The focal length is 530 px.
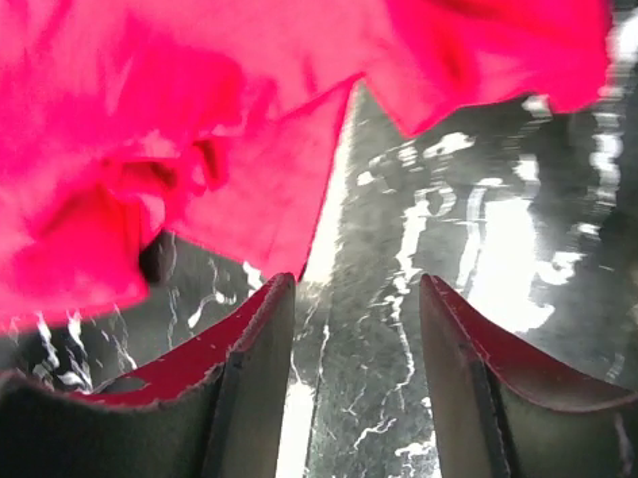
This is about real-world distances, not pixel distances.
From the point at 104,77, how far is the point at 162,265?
15.0 centimetres

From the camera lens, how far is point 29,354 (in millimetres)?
477

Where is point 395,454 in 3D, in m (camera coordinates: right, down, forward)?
(0.053, 0.148, 0.366)

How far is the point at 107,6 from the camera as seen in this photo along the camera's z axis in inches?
10.64

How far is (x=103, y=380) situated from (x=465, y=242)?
324mm

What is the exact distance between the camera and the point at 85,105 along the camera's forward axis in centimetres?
27.3

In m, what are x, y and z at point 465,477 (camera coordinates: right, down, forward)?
(0.025, 0.040, 0.089)

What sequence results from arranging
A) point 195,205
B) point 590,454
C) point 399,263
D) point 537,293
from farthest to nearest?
point 195,205 > point 399,263 > point 537,293 > point 590,454

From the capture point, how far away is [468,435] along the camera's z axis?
0.09 metres

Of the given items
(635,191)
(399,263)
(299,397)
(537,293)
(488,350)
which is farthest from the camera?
(299,397)

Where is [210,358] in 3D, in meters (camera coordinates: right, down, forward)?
(-0.018, 0.020, 0.090)

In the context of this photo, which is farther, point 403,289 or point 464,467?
point 403,289

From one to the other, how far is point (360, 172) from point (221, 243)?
11.1cm

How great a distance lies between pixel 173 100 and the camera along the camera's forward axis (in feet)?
0.93

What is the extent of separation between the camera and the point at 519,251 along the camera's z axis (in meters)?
0.29

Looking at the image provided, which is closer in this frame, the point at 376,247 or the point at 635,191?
the point at 635,191

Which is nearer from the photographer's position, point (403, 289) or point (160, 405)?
point (160, 405)

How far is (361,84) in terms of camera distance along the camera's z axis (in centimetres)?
28.7

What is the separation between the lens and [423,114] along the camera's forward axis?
0.25 meters

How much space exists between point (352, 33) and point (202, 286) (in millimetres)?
210

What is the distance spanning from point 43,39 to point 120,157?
6.8 cm

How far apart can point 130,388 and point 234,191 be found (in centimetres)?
26.9

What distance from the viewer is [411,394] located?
34.5 centimetres
